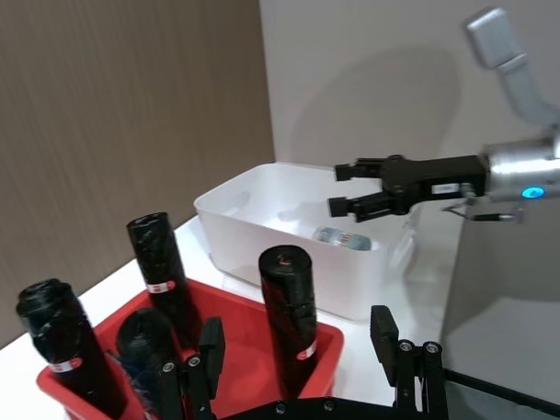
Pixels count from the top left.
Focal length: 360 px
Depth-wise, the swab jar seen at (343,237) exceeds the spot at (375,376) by 23.5cm.
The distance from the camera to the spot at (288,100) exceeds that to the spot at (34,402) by 51.2cm.
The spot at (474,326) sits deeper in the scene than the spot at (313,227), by 31.8cm.
